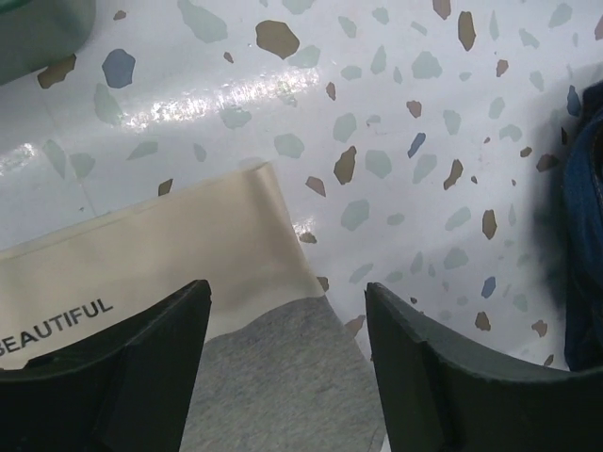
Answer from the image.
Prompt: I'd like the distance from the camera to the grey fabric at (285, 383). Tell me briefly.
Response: Close to 21.2 cm.

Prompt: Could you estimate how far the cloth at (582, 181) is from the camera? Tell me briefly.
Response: Estimated at 22.9 cm.

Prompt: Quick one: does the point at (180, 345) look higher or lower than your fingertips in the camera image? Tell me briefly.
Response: In the camera image, the point at (180, 345) appears lower than the fingertips.

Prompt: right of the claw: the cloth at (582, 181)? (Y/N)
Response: Y.

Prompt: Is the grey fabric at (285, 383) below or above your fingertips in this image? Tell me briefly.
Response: The grey fabric at (285, 383) appears below the fingertips in the image.

